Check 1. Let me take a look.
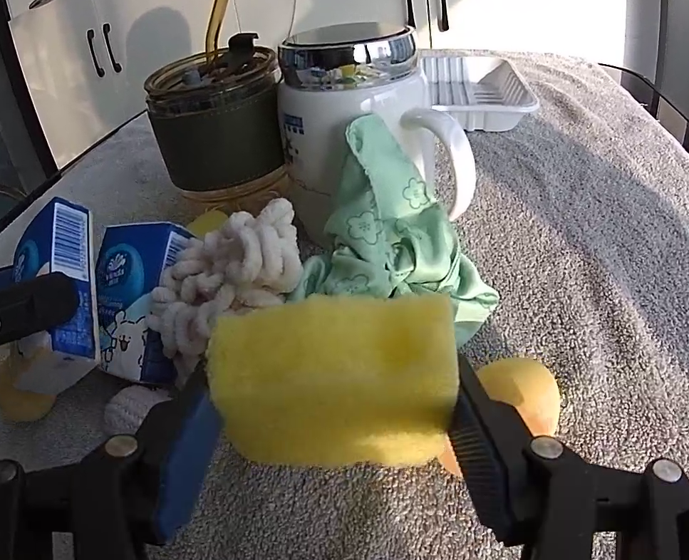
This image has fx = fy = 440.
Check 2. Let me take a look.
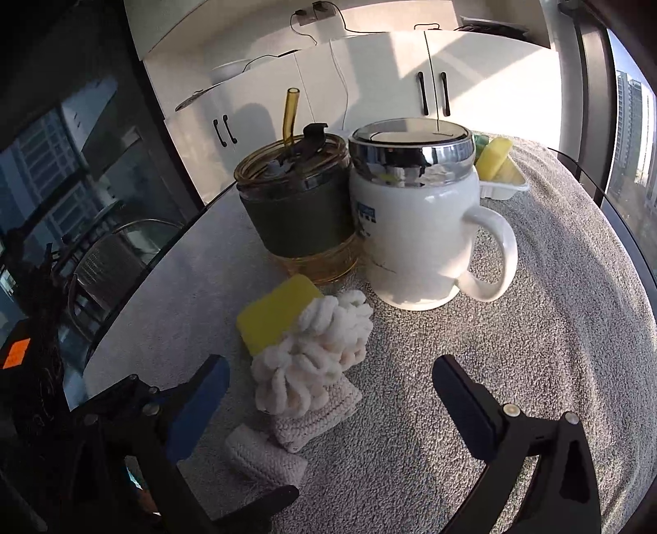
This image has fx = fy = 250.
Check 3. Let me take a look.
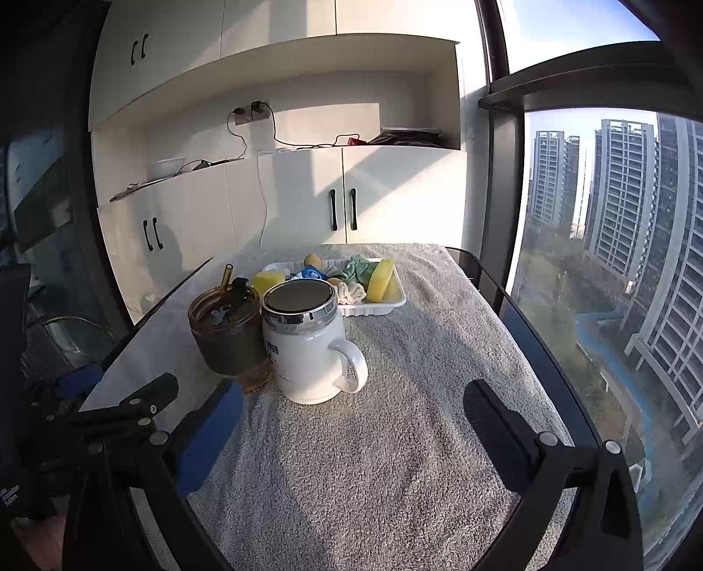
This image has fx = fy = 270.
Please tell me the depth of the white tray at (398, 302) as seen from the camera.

41.0 cm.

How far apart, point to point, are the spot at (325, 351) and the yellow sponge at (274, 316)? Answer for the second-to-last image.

7.6 cm.

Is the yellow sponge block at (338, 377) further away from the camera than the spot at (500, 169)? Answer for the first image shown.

Nope.

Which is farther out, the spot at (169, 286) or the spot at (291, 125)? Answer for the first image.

The spot at (291, 125).

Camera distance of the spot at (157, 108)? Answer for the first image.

22.3 cm.

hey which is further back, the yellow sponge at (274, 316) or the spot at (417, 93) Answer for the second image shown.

The spot at (417, 93).

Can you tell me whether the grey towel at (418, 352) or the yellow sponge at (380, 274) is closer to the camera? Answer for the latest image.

The grey towel.

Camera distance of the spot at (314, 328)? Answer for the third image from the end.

10.7 cm.

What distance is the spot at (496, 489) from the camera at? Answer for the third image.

17.9 cm.

